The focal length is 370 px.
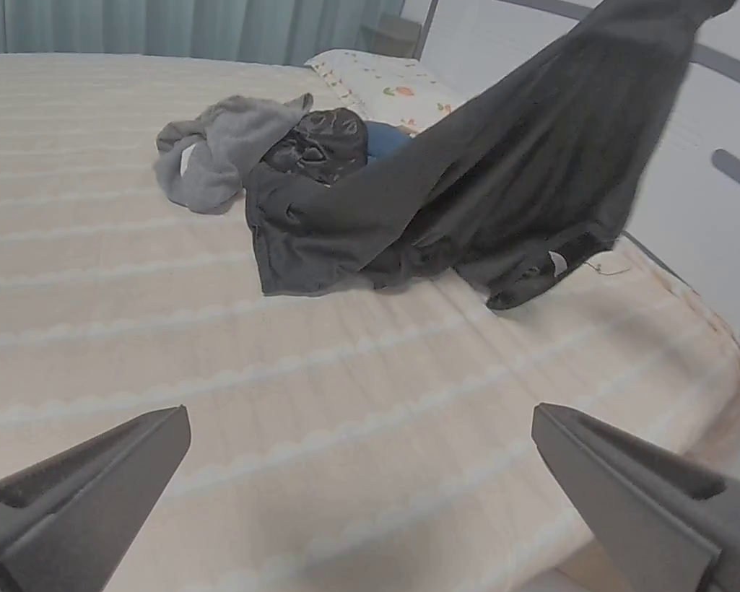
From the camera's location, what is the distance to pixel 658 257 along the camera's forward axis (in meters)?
0.672

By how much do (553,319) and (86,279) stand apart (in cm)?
55.8

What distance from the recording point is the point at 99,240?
36.6cm

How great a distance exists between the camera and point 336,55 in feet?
3.620

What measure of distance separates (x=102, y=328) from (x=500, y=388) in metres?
0.390

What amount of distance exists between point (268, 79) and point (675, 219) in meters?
1.116

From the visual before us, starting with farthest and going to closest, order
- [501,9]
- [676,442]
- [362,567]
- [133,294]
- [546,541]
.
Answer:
[501,9]
[676,442]
[133,294]
[546,541]
[362,567]

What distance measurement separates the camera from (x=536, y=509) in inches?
11.46

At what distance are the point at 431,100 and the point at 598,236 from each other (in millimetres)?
711

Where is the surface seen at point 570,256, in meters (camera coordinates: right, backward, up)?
(0.199, -0.345, 0.034)

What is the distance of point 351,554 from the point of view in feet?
0.788

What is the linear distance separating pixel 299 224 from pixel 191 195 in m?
0.148

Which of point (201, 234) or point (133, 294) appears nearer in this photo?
point (133, 294)

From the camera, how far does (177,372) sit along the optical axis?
299 millimetres

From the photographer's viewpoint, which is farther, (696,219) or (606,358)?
(696,219)

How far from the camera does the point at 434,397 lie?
1.160 ft

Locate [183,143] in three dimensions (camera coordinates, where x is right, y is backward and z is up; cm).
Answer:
(-28.1, -49.0, 22.1)

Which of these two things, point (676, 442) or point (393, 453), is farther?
point (676, 442)

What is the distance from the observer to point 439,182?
1.043 feet

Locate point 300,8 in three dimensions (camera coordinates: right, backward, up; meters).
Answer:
(-0.296, -1.285, 1.215)

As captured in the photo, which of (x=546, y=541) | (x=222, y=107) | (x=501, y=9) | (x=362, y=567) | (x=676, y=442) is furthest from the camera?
(x=501, y=9)

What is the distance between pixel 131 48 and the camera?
1.116 meters

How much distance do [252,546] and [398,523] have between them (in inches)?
4.11
